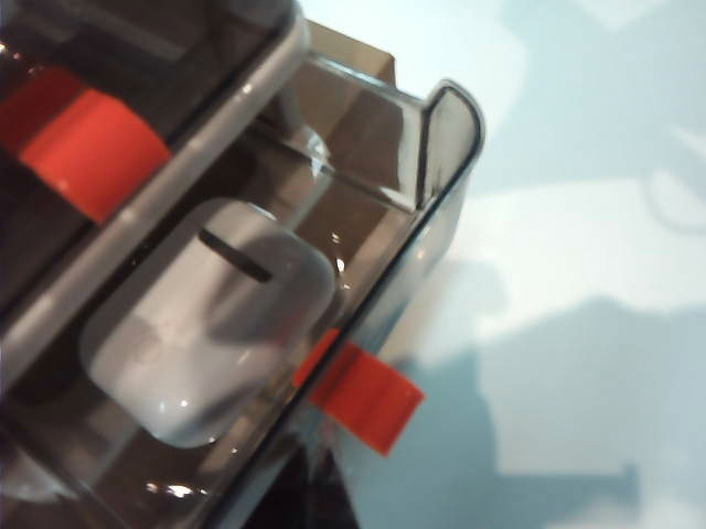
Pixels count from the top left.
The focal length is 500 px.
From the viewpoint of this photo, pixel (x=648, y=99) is 11.1 inches away.
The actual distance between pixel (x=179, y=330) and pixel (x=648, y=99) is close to 11.1 inches.
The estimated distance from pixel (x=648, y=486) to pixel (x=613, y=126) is 7.2 inches.
